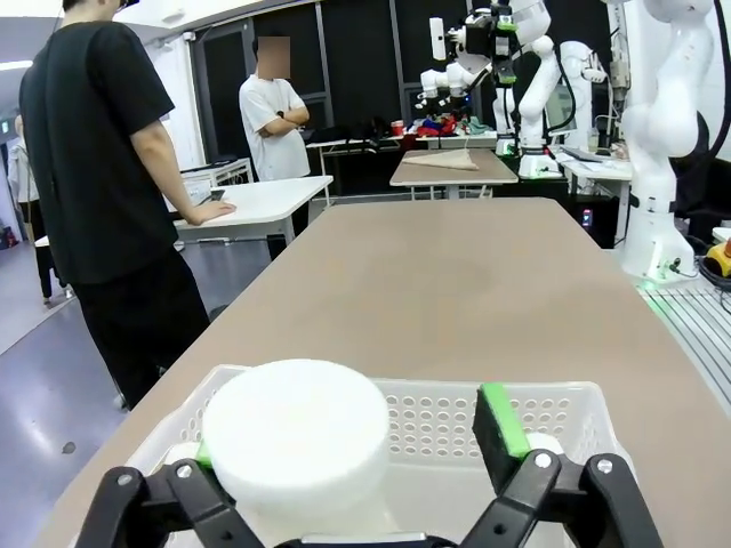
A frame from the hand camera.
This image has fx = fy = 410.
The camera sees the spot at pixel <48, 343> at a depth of 2.4 m.
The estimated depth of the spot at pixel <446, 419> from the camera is 0.3 m.
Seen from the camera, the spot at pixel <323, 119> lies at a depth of 4.8 m.
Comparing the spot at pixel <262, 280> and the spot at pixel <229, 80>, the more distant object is the spot at pixel <229, 80>.
